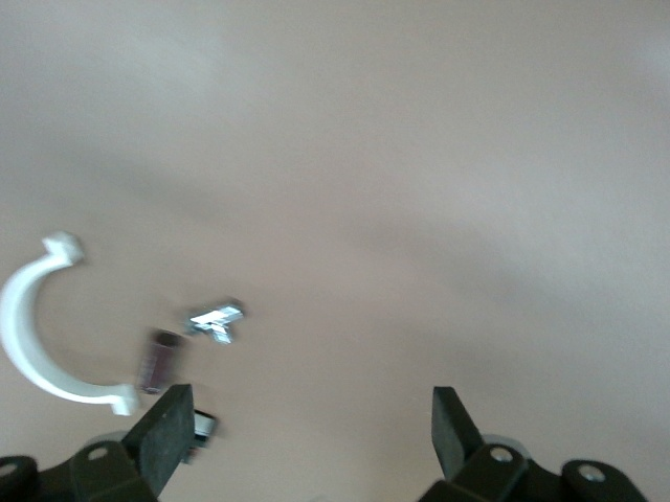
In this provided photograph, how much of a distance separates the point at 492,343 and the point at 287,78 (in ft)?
1.13

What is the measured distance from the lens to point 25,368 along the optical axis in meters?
0.41

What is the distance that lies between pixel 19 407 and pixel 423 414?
45.1 centimetres

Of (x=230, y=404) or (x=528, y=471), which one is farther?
(x=230, y=404)

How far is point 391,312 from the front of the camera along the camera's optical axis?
432 mm

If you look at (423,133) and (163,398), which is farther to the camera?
(423,133)

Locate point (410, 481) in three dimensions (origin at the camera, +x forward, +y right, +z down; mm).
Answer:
(485, 87, 273)

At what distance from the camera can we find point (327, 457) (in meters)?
0.47

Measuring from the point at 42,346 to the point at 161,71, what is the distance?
31.5cm

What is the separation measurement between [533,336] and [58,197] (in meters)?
0.51

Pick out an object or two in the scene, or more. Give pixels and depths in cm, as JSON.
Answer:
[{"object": "white curved clamp", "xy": [18, 327], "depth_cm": 41.1}]

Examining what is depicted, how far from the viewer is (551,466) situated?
487 mm

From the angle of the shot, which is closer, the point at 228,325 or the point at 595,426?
the point at 228,325

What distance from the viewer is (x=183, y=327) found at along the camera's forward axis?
428 mm

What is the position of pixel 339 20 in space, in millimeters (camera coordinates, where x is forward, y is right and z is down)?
(362, 1, -212)

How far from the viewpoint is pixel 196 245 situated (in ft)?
1.34

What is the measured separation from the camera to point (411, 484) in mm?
486

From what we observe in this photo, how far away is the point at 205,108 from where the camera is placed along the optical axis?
0.38 m
